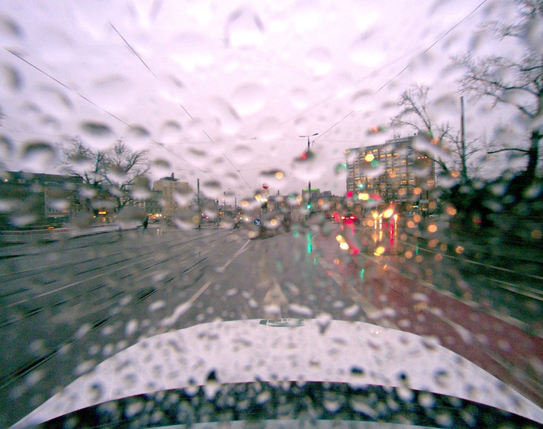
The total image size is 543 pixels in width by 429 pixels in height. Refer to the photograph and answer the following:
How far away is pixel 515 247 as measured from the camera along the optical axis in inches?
452

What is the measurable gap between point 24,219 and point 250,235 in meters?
20.0

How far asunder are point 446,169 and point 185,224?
51105 mm

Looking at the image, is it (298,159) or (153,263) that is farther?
(298,159)

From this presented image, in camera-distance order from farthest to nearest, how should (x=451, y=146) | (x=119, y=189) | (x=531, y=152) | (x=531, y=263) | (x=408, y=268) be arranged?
1. (x=119, y=189)
2. (x=451, y=146)
3. (x=531, y=152)
4. (x=531, y=263)
5. (x=408, y=268)

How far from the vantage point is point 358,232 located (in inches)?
1741

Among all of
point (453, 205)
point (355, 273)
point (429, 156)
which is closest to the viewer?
point (355, 273)

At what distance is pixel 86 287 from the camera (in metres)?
6.50

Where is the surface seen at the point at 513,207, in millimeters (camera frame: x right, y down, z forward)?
(11841, -314, 13080)

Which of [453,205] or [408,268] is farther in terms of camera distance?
[453,205]

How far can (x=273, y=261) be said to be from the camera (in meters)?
18.8

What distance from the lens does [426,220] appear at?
3922 cm

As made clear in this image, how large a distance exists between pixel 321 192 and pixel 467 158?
70.1 feet

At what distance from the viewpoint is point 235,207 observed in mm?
18955

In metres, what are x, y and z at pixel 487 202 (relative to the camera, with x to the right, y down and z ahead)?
(11.85, -0.65, 14.66)

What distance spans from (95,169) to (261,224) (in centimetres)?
5303

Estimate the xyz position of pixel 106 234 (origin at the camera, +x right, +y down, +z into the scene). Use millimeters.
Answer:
(-21741, 2668, 36554)

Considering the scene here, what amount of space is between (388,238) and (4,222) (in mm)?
79648

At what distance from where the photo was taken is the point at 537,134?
22.2m

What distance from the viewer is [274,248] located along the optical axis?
1887cm

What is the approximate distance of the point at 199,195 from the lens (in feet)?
134

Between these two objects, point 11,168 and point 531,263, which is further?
point 11,168

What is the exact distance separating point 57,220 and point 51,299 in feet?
79.2
